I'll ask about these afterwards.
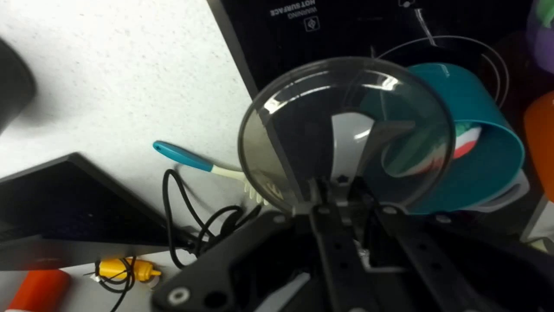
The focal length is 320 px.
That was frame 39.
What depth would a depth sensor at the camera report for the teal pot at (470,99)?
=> 203 mm.
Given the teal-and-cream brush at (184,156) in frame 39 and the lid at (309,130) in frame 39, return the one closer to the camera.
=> Pretty sure it's the lid.
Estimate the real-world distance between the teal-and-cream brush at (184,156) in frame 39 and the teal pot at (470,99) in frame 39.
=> Roughly 290 mm.
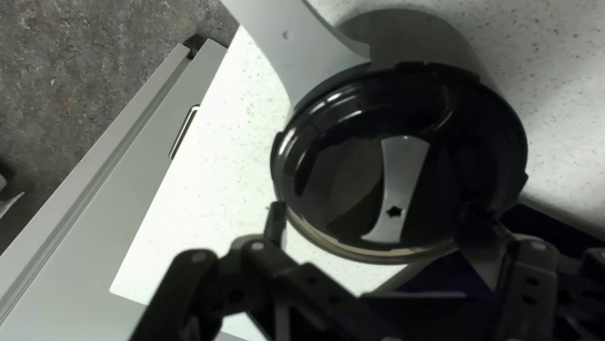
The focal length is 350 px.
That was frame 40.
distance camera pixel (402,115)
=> 121 mm or so.
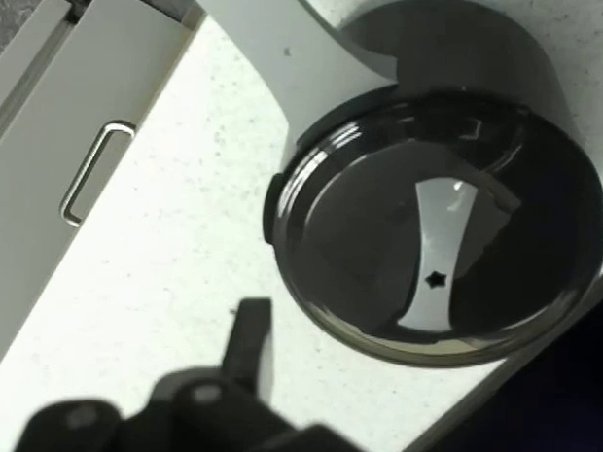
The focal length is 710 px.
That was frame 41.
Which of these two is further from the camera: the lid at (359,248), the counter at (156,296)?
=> The counter sits farther back.
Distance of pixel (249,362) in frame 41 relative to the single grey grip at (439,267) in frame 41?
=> About 122 mm.
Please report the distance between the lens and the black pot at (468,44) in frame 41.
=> 223 mm from the camera.
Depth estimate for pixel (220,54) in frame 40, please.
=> It's roughly 1106 mm from the lens.
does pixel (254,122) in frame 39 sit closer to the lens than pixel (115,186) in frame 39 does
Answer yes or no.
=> Yes
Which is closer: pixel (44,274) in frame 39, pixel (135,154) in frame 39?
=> Pixel (135,154) in frame 39 is in front.
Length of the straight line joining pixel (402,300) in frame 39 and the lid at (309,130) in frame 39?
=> approx 81 mm
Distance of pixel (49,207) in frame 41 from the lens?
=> About 836 mm from the camera.
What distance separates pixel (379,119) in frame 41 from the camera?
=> Maybe 200 mm.
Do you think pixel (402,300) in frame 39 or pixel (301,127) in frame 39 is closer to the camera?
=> Pixel (402,300) in frame 39 is closer.
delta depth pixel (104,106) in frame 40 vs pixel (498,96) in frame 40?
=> 1254 mm.
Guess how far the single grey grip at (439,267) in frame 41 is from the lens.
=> The depth is 235 mm.
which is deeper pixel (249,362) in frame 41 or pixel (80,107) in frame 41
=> Pixel (80,107) in frame 41 sits farther back.
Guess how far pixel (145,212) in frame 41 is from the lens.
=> About 347 mm.
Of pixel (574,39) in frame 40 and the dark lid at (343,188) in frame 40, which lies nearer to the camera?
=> That would be the dark lid at (343,188) in frame 40.
